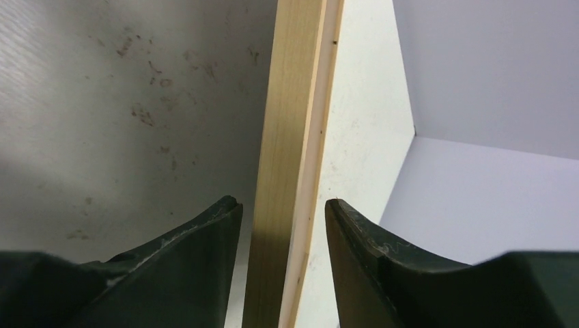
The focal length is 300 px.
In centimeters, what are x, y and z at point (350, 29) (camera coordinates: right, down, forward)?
(9.8, -20.8, 45.6)

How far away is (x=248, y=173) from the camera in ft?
1.119

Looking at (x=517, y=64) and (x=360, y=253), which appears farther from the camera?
(x=517, y=64)

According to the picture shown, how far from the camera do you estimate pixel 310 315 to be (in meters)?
0.554

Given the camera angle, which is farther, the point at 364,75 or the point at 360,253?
the point at 364,75

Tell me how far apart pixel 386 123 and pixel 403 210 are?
10.77 inches

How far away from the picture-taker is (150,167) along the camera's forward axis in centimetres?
24.7

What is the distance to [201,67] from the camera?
0.869ft

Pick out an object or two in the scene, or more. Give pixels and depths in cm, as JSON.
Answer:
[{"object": "rail", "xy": [290, 137], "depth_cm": 10.0}]

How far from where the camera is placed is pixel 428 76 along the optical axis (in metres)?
0.709

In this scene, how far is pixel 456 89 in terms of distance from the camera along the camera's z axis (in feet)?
2.292

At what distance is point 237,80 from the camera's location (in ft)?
0.984

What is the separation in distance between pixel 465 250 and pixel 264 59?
0.657 meters

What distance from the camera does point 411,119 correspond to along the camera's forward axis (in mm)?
805

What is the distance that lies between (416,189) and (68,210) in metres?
0.803

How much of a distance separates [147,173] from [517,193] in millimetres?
824

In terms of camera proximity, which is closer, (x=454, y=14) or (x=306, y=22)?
(x=306, y=22)

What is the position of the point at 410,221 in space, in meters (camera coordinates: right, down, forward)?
(0.325, 0.152, 0.780)
